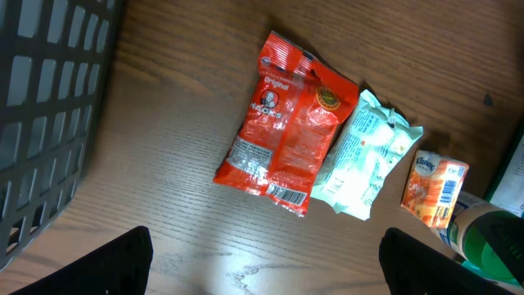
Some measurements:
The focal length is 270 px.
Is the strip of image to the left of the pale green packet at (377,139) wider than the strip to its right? yes
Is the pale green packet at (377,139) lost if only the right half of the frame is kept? no
